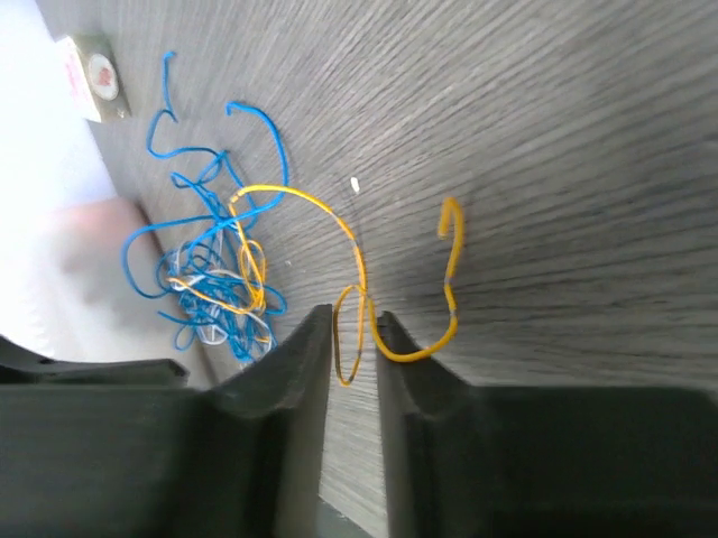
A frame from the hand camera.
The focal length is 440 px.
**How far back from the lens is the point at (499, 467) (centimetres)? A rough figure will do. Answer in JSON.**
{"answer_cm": 5}

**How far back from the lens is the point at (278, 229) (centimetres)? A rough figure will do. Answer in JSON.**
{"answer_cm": 21}

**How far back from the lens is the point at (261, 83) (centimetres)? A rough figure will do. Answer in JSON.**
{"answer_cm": 18}

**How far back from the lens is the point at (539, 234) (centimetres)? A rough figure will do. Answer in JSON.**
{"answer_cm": 10}

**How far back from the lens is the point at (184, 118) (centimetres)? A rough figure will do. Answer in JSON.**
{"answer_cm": 27}

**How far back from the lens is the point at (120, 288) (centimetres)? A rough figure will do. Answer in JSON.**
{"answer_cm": 45}

